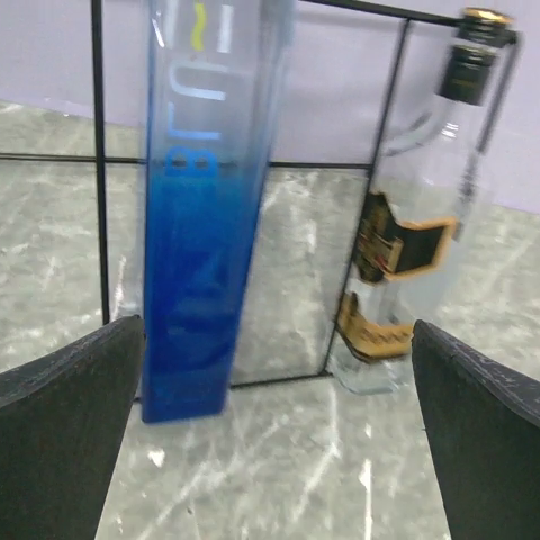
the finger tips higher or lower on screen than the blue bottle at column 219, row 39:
lower
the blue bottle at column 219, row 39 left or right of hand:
left
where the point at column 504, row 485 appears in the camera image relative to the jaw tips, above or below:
below
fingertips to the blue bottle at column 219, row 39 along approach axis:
6 in
